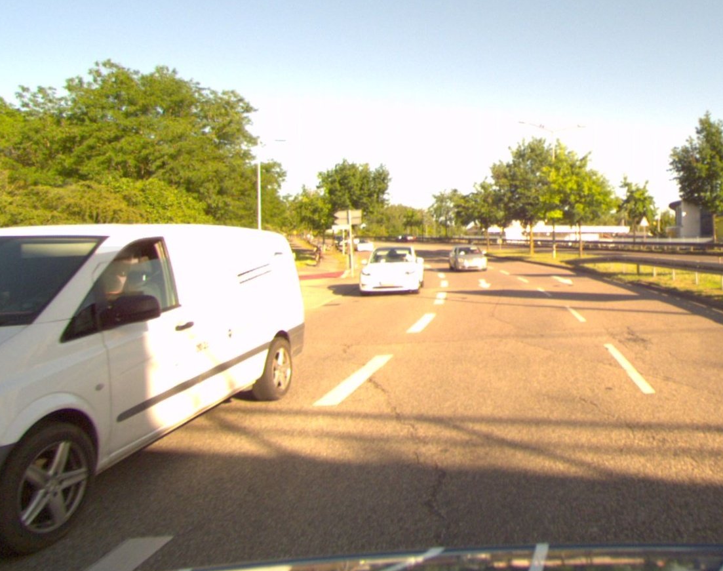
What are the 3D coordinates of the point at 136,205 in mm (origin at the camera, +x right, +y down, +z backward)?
(-11974, -4707, -39440)

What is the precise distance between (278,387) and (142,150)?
43.7 metres

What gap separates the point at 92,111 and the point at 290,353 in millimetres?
46666

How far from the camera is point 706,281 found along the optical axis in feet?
54.4

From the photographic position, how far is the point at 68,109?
48989 mm

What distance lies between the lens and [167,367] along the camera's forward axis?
204 inches

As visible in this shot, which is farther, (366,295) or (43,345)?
(366,295)

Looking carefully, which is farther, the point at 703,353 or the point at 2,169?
the point at 2,169

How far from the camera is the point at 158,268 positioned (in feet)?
17.6

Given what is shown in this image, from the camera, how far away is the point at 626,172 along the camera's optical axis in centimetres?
4976

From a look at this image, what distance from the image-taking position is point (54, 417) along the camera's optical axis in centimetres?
412

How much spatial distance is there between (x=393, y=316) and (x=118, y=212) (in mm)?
26192

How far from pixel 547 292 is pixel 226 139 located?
38820 mm

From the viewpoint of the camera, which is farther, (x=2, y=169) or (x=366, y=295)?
(x=2, y=169)

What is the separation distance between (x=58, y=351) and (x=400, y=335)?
26.8ft

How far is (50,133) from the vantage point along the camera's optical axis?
49.2 meters

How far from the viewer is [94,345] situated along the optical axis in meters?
4.41

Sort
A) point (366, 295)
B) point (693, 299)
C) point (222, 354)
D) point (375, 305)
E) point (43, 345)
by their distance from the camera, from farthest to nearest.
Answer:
point (366, 295) → point (375, 305) → point (693, 299) → point (222, 354) → point (43, 345)

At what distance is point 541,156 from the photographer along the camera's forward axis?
44991 mm

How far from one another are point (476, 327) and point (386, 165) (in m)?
36.1

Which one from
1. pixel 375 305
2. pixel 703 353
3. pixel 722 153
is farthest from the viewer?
pixel 722 153

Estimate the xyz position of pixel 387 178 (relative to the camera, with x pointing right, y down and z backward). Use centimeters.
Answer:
(231, -820, -4708)

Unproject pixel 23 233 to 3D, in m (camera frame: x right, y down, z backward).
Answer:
(-15.81, -2.78, -36.25)
